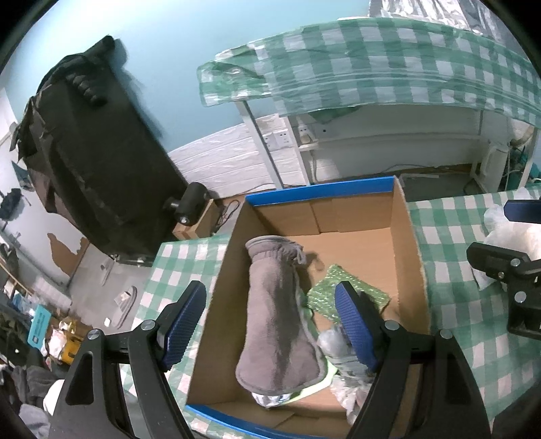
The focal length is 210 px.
closest between the spot at (284, 244) and the spot at (156, 301) = spot at (284, 244)
the spot at (409, 148) vs the spot at (218, 201) closest = spot at (409, 148)
viewer distance to the spot at (218, 316) (cm) = 23.2
the spot at (383, 170) camera distance (cm) = 83.8
the spot at (385, 273) z distance from camera (cm) = 26.9
